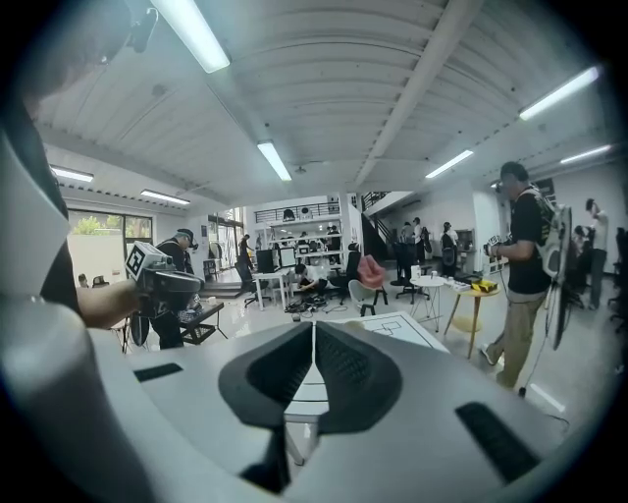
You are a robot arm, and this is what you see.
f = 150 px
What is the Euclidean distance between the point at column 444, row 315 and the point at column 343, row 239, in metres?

2.67 metres

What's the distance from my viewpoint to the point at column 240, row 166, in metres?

2.43 metres

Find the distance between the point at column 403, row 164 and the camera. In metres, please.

2.78 metres

